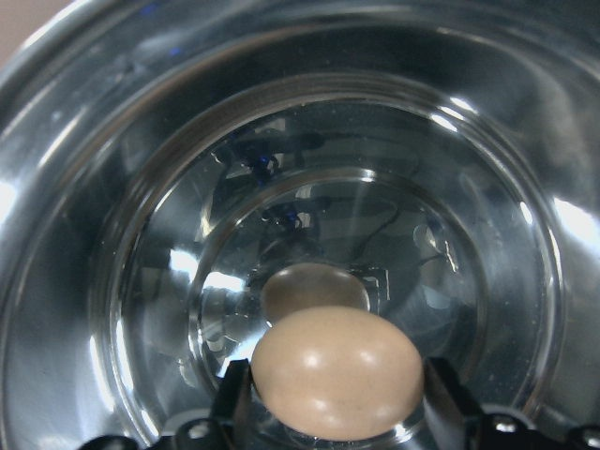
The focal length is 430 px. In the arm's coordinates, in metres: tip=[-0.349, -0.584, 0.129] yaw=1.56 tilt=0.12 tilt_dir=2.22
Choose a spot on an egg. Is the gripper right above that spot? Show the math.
Egg: at (338, 372)
Where the gripper would land: (336, 382)
Gap right in the image ≈ -0.002 m
Gap up in the image ≈ 0.011 m
Image right, in the arm's axes = (cos(yaw), sin(yaw)) = (cos(1.56), sin(1.56)) = (0.011, 1.000)
Image up, in the arm's axes = (-sin(yaw), cos(yaw)) = (-1.000, 0.011)
Move = gap right * image right + gap up * image up = -0.002 * (0.011, 1.000) + 0.011 * (-1.000, 0.011) = (-0.011, -0.002) m
New position = tip + move = (-0.349, -0.584) + (-0.011, -0.002) = (-0.360, -0.586) m
Distance to move = sqrt((-0.011)^2 + (-0.002)^2) = 0.011 m
Lined up (within 0.02 m)? 0.011 < 0.02, so yes
